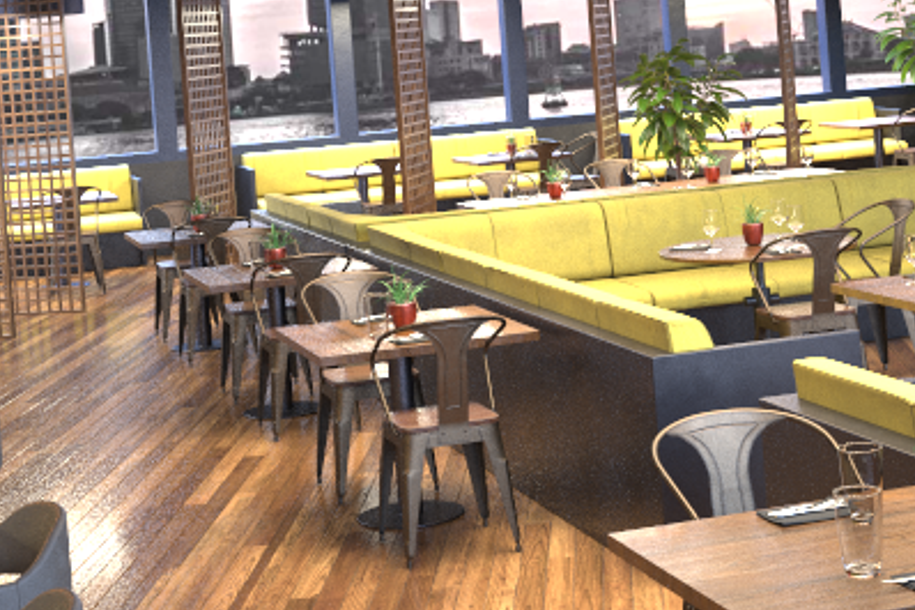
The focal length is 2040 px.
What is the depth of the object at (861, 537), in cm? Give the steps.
Opposite edges: (858, 484), (858, 579)
Actual size: about 20.2 cm
Size in pixels = 579 - 484 = 95 px
Distance = focal length * actual size / size in pixels = 2040 * 20.2 / 95 = 433.8 cm
